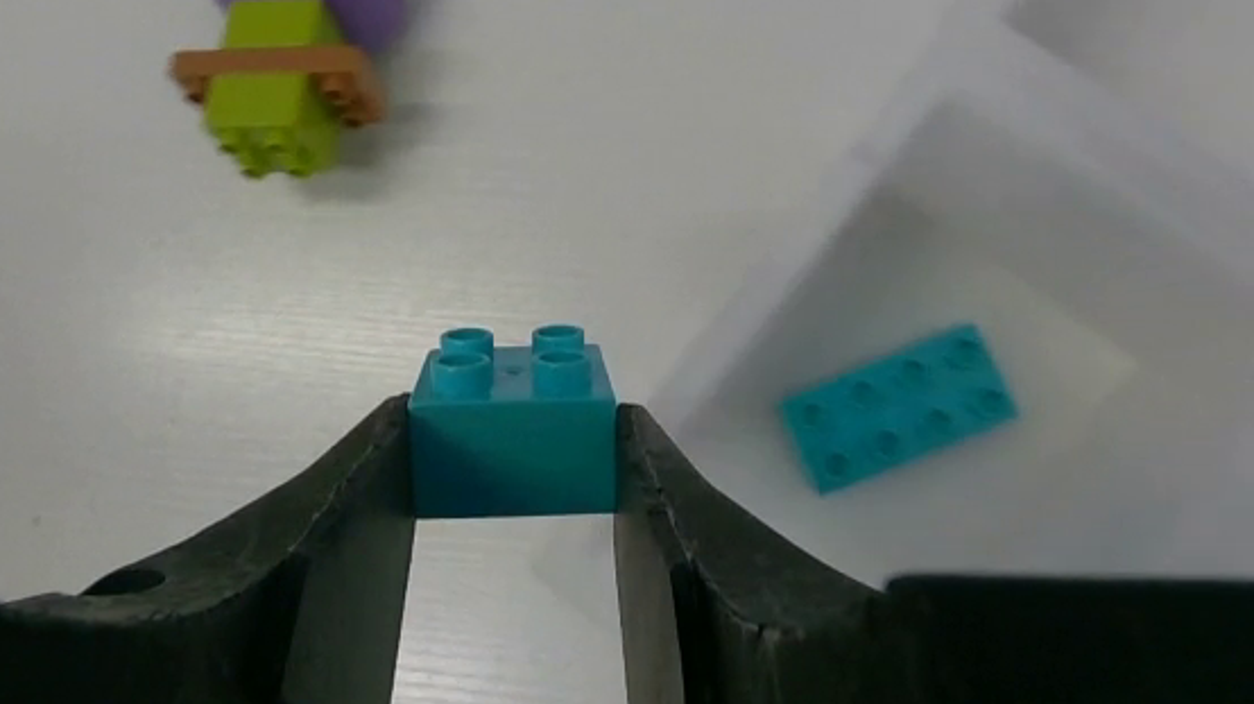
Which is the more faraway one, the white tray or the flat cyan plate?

the flat cyan plate

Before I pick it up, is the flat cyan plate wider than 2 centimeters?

yes

